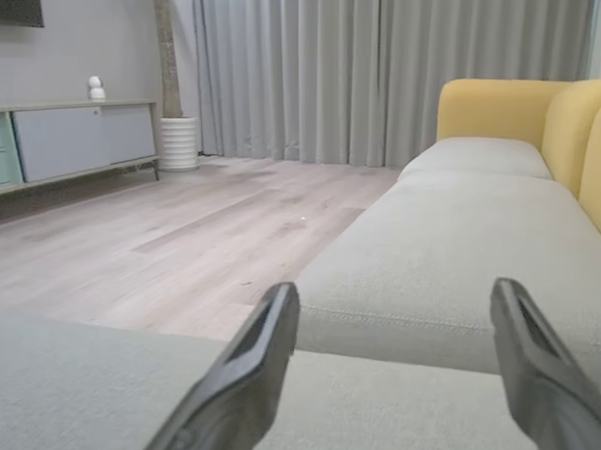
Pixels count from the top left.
What depth would a depth sensor at the camera report for the surface at column 27, row 218 (m)?
=> 2.47 m
closer one? the surface at column 494, row 190 / the surface at column 473, row 1
=> the surface at column 494, row 190
What is the distance between the surface at column 398, row 101 and the surface at column 27, row 218, measured point to point (m)?
=> 2.51 m
Estimate depth: the surface at column 32, row 89. Use m.
=> 2.90 m
Give me the range from the camera to the surface at column 102, row 395. Use m.
=> 0.42 m
the surface at column 570, row 306 vs the surface at column 398, row 101, which is further away
=> the surface at column 398, row 101
If I drew a straight line from the surface at column 32, row 89 to the surface at column 570, row 306, how long would it be (m)?
=> 3.04 m
